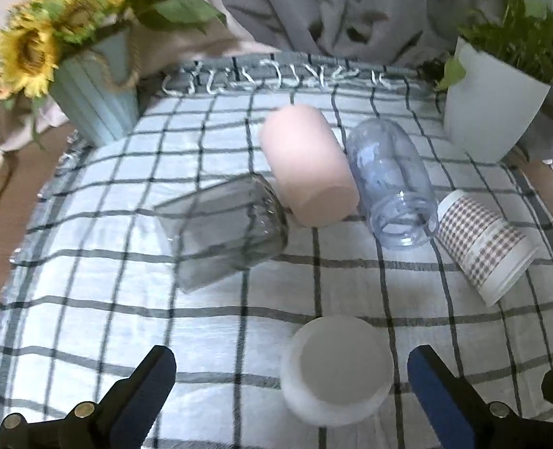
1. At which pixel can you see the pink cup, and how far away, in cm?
(309, 164), 23.9 cm
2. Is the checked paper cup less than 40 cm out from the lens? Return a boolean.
True
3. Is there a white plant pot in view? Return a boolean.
True
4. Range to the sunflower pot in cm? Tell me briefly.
About 30.4 cm.
